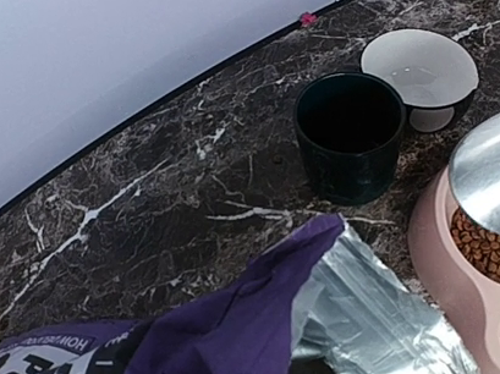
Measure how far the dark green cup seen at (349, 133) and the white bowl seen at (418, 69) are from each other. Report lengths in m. 0.112
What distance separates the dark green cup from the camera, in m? 0.376
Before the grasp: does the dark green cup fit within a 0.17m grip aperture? yes
